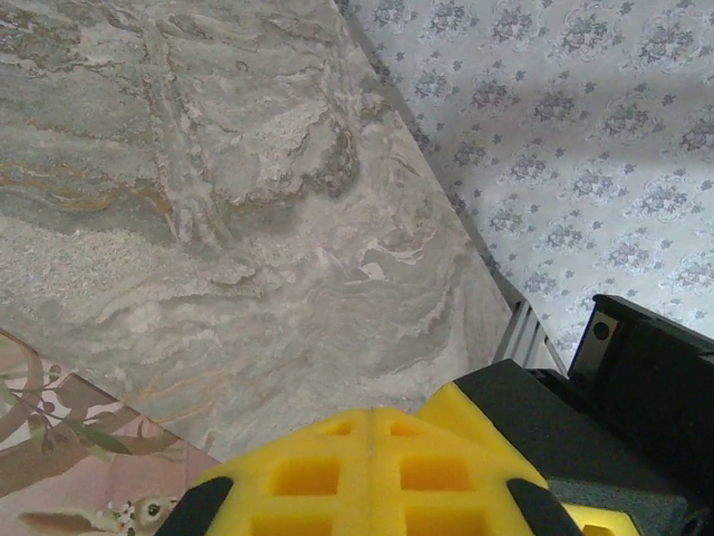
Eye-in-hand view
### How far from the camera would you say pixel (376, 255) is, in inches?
18.4in.

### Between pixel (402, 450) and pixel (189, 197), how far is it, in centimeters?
30.3cm.

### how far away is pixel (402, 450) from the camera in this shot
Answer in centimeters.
7.1cm.

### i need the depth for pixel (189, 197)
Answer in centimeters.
32.8cm.

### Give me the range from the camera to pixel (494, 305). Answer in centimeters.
62.7cm.

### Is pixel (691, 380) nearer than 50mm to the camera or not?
No.

